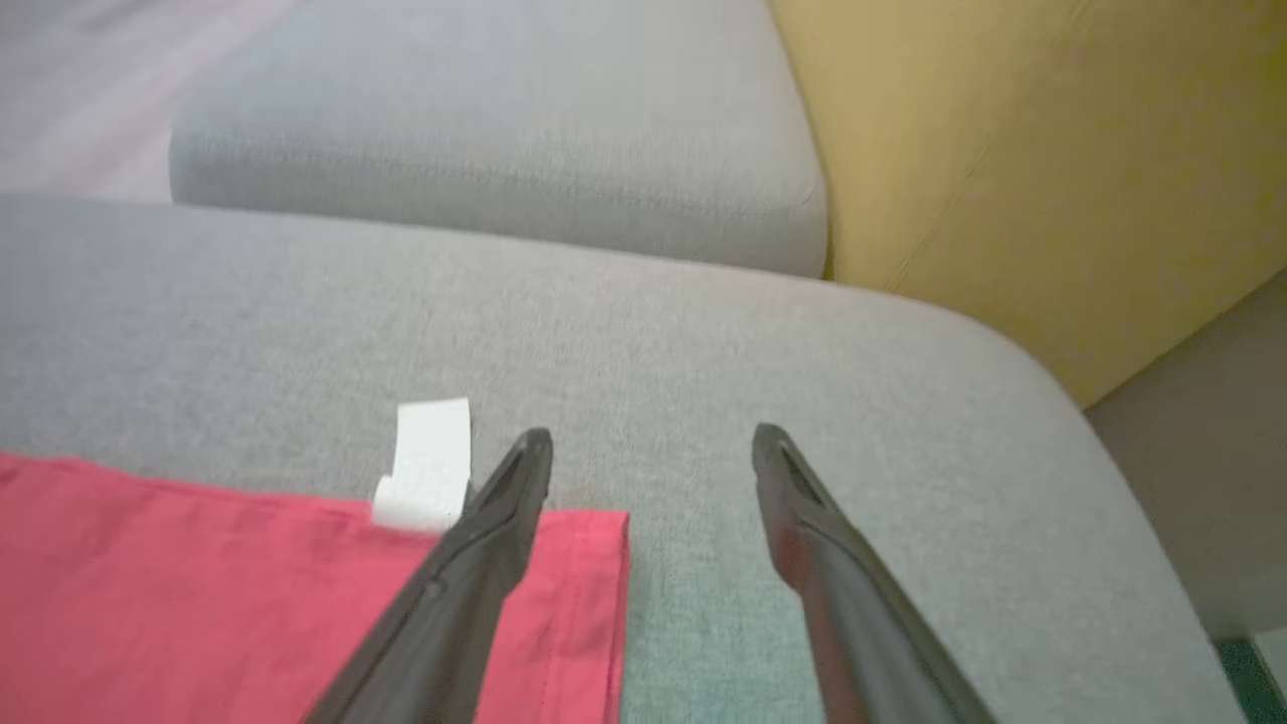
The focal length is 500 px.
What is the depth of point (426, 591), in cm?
7.0
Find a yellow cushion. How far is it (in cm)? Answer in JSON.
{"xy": [1005, 152], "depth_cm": 30.2}
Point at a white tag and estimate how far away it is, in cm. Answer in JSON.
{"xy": [426, 462], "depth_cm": 17.4}
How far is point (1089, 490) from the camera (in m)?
0.235
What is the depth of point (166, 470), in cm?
15.7
